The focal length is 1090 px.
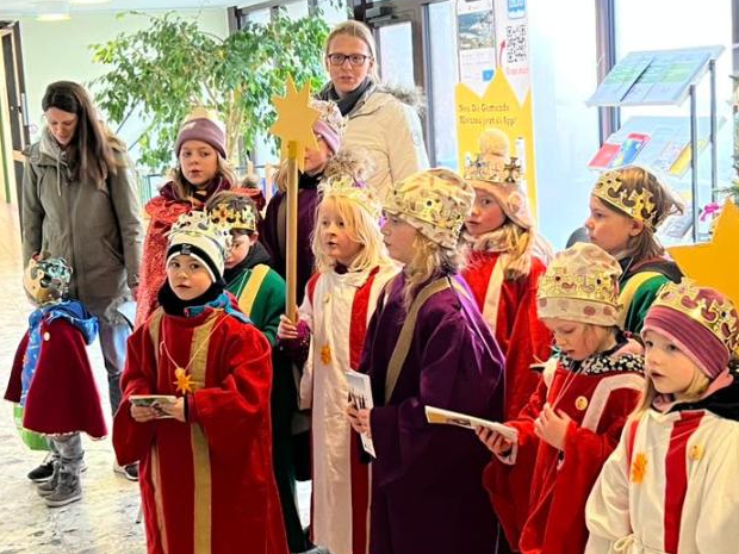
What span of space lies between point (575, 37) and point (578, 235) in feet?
12.1

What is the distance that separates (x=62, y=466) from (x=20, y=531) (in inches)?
14.2

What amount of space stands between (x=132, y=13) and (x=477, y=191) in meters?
10.1

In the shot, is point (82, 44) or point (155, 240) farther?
point (82, 44)

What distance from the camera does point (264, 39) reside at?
8.42 m

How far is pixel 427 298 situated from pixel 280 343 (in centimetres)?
69

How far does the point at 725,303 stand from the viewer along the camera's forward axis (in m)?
1.99

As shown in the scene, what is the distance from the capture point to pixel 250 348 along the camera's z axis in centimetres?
286

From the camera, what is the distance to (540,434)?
227 cm

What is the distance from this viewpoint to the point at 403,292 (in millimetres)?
2688

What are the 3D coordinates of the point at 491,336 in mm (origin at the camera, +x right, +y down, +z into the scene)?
(294, 144, 2673)

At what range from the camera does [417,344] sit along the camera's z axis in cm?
262

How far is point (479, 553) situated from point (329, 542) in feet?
2.33

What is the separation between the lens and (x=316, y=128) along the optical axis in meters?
3.64

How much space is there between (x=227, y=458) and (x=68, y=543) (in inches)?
51.5

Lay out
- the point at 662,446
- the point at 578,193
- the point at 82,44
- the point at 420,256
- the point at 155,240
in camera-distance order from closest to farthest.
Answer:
the point at 662,446, the point at 420,256, the point at 155,240, the point at 578,193, the point at 82,44

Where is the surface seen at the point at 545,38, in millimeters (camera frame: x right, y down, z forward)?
(1138, -1557, 7149)

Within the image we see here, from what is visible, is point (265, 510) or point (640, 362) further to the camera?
point (265, 510)

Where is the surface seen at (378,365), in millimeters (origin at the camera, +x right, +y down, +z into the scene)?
(19, 220, 2731)

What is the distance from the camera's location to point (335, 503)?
315cm

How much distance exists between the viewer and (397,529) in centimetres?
266

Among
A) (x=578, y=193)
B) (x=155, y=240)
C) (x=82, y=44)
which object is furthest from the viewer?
(x=82, y=44)

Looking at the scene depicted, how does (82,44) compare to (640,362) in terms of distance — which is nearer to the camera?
(640,362)
